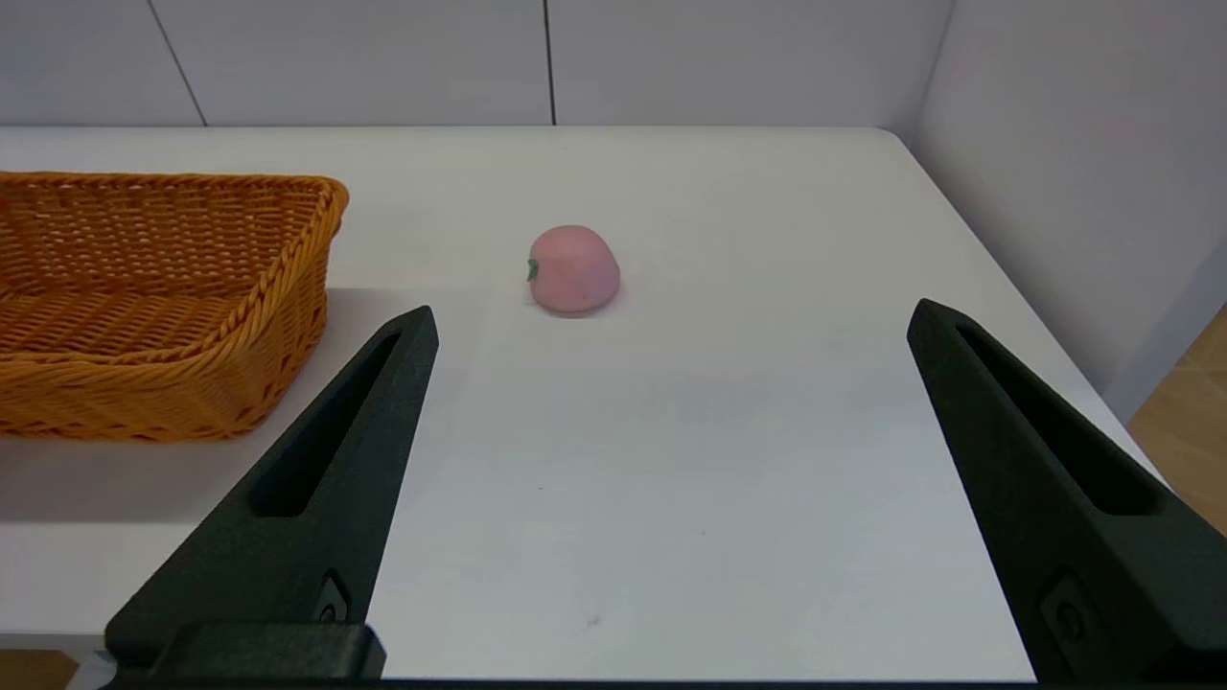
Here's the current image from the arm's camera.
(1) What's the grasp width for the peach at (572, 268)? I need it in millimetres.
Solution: roughly 63 mm
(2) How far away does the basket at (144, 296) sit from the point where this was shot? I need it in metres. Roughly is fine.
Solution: roughly 0.45 m
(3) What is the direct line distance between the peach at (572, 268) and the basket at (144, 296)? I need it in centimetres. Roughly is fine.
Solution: roughly 32 cm
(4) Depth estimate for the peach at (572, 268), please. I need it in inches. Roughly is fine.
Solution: roughly 17 in
